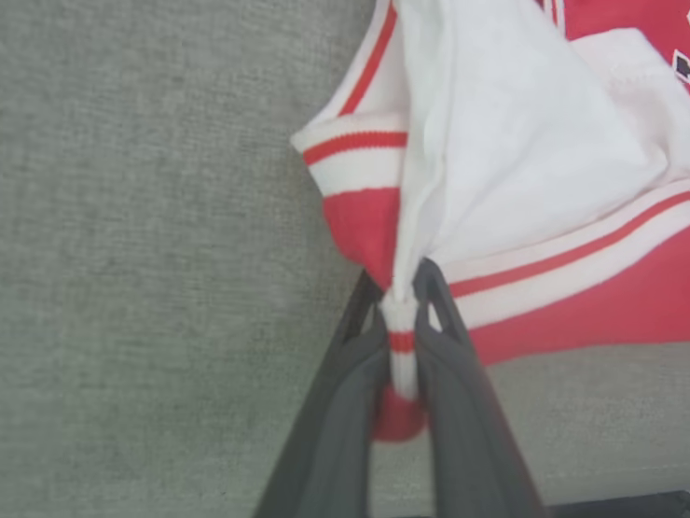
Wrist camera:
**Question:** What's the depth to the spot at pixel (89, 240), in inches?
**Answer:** 5.2 inches

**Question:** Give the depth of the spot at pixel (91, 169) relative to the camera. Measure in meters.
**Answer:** 0.130 meters

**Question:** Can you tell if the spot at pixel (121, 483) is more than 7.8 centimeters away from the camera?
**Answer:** yes

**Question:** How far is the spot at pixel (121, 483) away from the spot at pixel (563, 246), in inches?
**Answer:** 5.6 inches

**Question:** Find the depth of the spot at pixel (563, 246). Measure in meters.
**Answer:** 0.138 meters

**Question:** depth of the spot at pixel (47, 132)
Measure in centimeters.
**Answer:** 12.8 centimeters

